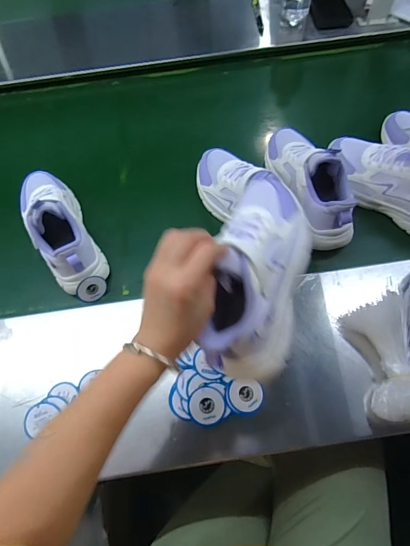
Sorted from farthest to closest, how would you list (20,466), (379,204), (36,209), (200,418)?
(379,204) > (36,209) > (200,418) > (20,466)

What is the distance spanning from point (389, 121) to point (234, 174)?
1.040 ft

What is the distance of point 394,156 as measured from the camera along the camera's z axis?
0.55 m

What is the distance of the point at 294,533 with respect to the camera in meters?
0.48

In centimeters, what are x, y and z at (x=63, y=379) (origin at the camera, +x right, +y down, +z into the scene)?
(-19.9, 14.9, 47.6)

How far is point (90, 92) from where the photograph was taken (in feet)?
2.48

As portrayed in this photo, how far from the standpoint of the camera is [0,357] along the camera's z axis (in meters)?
0.50

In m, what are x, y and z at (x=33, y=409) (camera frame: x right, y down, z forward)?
(-0.229, 0.182, 0.450)

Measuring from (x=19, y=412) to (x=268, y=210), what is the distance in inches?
16.50

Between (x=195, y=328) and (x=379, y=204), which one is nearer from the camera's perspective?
(x=195, y=328)

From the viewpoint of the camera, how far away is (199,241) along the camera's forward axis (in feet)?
0.98

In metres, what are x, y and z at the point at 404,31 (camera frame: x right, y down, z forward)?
(0.437, -0.530, 0.775)

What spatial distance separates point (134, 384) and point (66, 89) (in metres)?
0.73

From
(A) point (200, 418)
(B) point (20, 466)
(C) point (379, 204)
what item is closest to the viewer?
(B) point (20, 466)

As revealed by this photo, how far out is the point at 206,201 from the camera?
61.5 centimetres

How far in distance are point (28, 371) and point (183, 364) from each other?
0.731ft

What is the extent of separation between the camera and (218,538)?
474mm

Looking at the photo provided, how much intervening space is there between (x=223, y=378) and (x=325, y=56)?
28.46 inches

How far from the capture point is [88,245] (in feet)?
1.75

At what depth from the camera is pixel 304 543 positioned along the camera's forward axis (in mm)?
463

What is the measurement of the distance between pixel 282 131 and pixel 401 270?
0.30 meters

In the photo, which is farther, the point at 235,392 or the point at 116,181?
the point at 116,181

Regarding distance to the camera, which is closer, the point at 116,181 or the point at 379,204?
the point at 379,204
